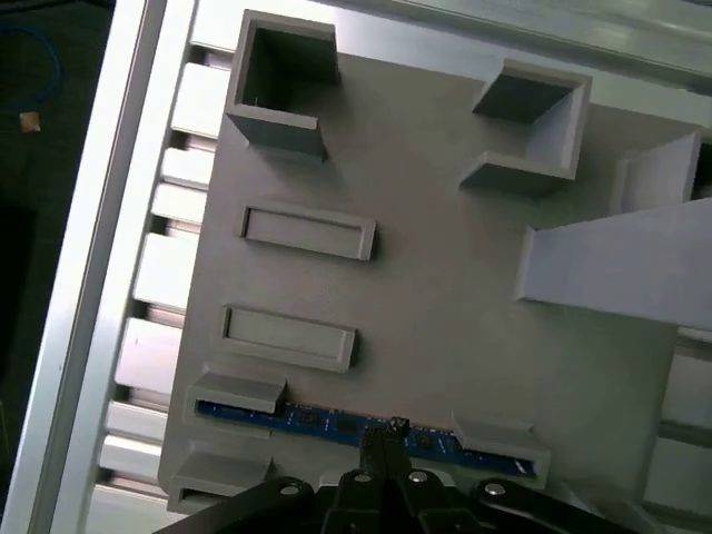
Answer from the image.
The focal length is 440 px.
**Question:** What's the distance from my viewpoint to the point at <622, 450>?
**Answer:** 19.8 cm

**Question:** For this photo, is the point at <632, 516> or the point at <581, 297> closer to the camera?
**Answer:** the point at <581, 297>

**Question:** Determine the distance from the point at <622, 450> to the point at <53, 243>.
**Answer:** 113.1 cm

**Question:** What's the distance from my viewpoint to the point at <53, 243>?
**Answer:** 98.4 cm

